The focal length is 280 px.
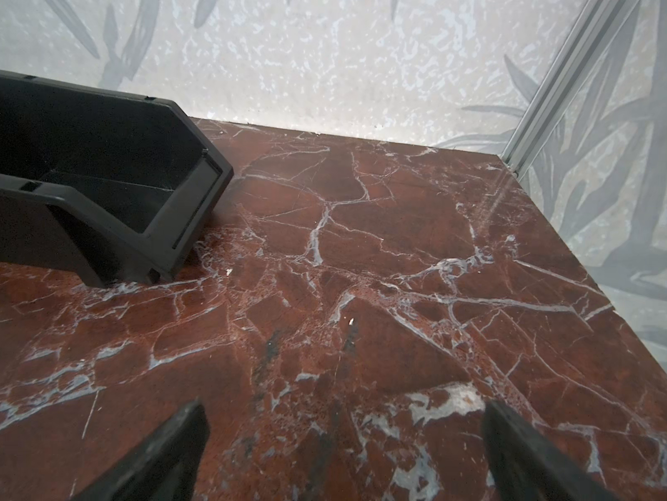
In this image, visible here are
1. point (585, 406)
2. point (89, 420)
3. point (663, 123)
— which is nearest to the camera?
point (89, 420)

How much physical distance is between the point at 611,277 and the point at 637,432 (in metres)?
0.198

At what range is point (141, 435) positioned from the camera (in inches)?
5.91

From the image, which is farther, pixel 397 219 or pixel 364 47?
pixel 364 47

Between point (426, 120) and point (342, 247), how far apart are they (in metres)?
0.295

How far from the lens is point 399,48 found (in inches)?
14.81

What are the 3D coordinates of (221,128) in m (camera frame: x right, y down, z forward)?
(-0.146, -0.149, 0.373)

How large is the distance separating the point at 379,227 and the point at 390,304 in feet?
0.287

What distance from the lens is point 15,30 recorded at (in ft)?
1.180

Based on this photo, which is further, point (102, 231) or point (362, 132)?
point (362, 132)

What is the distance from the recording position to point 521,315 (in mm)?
231

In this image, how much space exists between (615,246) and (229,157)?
0.457 m

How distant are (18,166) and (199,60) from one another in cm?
23.2

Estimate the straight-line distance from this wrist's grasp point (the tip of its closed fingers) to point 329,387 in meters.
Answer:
0.087

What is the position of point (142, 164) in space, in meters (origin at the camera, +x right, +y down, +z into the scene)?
(-0.175, -0.074, 0.266)

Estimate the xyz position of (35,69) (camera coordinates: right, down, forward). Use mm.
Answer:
(-394, -226, 387)

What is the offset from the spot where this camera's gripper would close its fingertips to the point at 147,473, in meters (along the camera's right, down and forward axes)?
(-0.046, -0.002, -0.027)

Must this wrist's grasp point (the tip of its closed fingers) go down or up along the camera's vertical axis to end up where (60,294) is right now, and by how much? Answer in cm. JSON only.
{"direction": "up", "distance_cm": 2.3}

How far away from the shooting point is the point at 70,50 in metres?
0.374

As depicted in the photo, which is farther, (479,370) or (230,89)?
(230,89)

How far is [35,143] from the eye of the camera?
259mm

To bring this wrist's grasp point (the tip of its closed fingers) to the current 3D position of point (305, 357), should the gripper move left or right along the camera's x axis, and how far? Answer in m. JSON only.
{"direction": "left", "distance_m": 0.020}

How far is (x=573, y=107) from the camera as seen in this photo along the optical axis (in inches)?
14.71

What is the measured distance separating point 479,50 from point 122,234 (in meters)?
0.458

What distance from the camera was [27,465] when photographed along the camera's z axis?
13.8 centimetres

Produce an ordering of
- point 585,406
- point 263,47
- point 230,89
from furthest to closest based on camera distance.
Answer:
point 230,89, point 263,47, point 585,406

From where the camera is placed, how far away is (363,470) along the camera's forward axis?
0.150 metres
